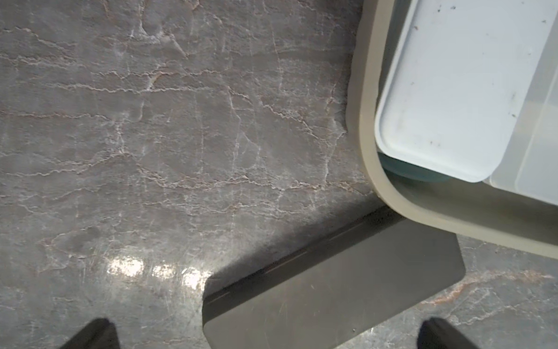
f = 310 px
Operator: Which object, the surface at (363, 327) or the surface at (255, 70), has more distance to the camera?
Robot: That's the surface at (363, 327).
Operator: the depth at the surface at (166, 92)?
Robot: The surface at (166, 92) sits about 20.5 centimeters away.
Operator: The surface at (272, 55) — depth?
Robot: Close to 21.5 centimeters.
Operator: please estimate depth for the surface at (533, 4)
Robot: Estimated at 18.6 centimeters.
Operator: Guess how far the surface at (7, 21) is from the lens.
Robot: That's 17.7 centimeters.
